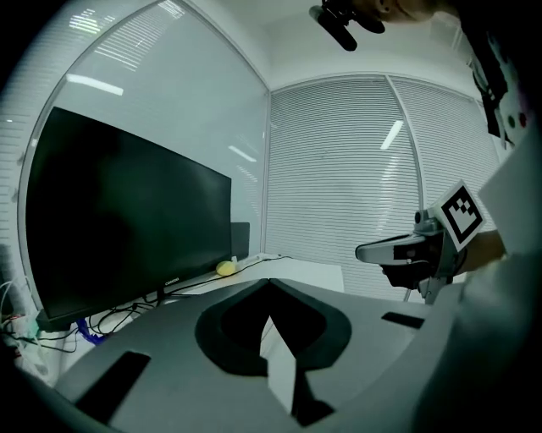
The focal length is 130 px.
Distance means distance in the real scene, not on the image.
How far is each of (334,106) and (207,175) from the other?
1.169 m

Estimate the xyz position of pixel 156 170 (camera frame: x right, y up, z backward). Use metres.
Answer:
(-0.281, 0.113, -0.245)

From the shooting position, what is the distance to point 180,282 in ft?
1.375

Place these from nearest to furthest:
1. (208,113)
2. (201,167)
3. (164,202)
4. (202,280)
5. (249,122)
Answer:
(164,202) < (201,167) < (202,280) < (208,113) < (249,122)

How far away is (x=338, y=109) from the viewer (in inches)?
31.49

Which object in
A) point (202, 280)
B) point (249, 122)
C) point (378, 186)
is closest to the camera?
point (202, 280)

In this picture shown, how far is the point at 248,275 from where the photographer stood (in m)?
0.594

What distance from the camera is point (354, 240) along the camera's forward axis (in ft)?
2.472

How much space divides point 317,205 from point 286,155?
49.8cm

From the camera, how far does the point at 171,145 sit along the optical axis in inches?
16.24

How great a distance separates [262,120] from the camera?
103.4 centimetres

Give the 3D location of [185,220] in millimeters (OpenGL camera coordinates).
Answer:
(-250, -14, -338)

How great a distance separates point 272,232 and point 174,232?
79.4 cm

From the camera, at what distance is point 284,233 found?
3.248 feet

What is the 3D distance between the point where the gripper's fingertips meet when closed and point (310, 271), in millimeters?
657

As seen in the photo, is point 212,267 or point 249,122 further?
point 249,122

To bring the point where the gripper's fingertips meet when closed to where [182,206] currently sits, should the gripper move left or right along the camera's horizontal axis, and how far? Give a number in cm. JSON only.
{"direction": "left", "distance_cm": 26.2}

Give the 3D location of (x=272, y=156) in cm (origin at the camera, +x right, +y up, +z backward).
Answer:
(2.3, 52.4, -107.3)

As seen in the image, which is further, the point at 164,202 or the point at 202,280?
the point at 202,280

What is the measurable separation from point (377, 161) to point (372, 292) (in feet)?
2.986

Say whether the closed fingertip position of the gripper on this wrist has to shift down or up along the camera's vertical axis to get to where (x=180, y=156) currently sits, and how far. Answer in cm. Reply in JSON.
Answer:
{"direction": "up", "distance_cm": 22.8}

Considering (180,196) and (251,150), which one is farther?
(251,150)

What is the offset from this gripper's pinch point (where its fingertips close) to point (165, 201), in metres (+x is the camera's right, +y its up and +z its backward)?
(-0.277, 0.090, -0.166)

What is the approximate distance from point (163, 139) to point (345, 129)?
1.140m

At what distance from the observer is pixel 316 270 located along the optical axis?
68.6cm

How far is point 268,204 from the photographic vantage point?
106.7 cm

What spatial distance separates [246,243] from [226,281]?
0.325 metres
